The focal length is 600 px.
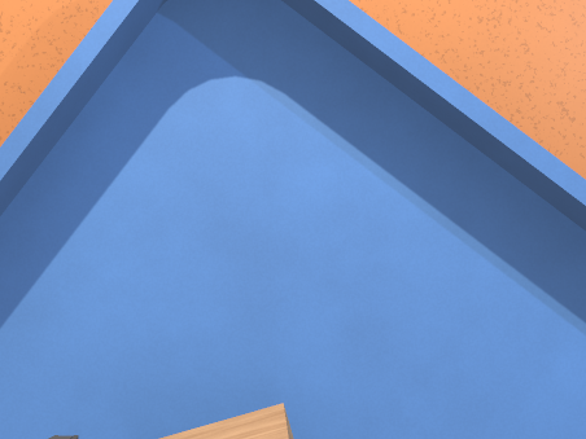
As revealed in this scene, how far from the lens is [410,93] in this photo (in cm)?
19.4

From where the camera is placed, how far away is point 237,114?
19.5 centimetres

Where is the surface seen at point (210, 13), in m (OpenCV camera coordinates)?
(-0.027, -0.067, 0.193)

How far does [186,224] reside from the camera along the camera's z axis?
7.68 inches

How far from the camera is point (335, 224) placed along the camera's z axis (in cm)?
19.8

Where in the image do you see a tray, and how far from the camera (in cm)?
[294,275], 19.8 cm

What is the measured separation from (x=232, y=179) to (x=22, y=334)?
85 mm

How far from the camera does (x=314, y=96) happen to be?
19.6 cm

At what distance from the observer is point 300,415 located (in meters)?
0.201

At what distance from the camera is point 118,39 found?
0.178 m

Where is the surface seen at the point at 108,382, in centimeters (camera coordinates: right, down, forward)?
(-6.0, 5.3, 19.6)

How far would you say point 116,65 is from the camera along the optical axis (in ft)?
0.627
